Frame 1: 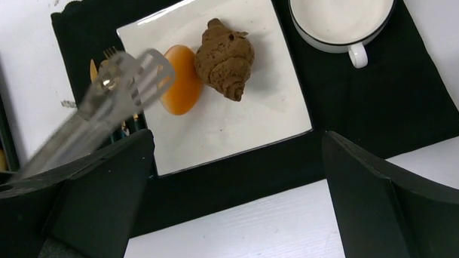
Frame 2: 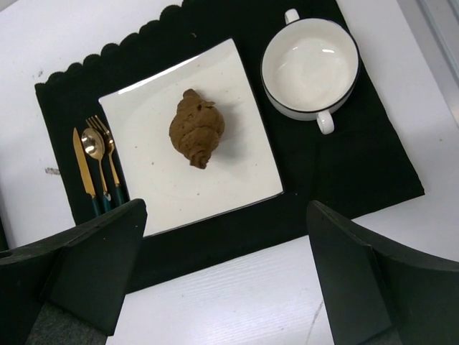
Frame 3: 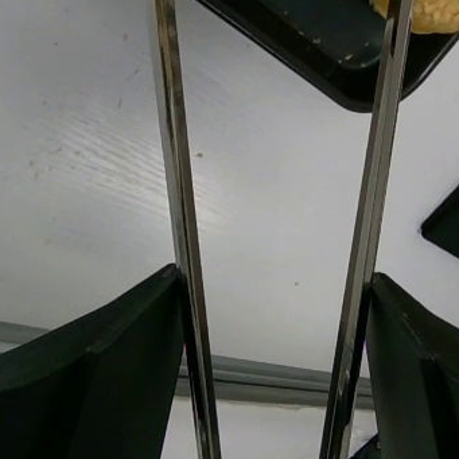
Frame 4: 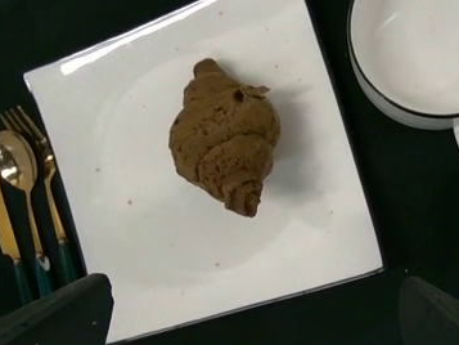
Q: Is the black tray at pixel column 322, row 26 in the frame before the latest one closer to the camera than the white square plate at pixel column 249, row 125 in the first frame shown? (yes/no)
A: Yes
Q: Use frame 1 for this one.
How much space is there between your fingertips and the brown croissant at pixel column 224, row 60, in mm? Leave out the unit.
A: 181
